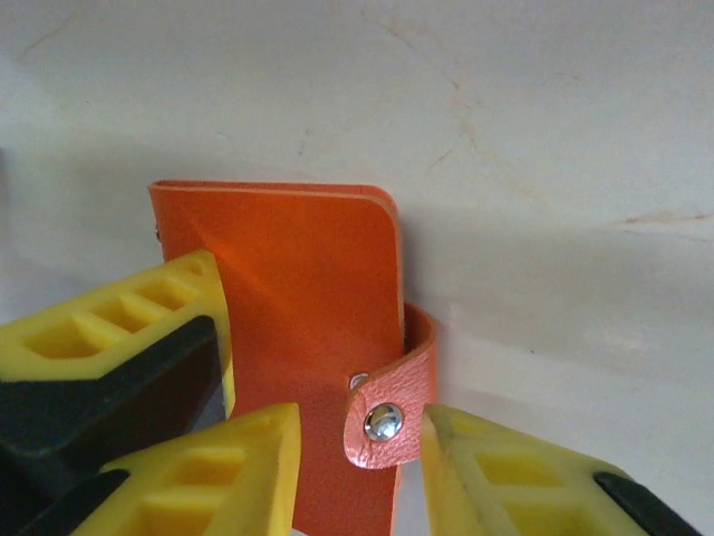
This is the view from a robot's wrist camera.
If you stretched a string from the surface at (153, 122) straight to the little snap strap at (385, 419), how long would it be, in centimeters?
10.2cm
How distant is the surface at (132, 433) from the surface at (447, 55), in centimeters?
9.1cm
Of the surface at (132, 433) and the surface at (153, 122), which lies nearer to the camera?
the surface at (132, 433)
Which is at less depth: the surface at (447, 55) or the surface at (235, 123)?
the surface at (447, 55)
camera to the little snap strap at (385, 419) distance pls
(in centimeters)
10.4cm
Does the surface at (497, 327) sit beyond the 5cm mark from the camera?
yep
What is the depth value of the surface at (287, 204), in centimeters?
10.2cm
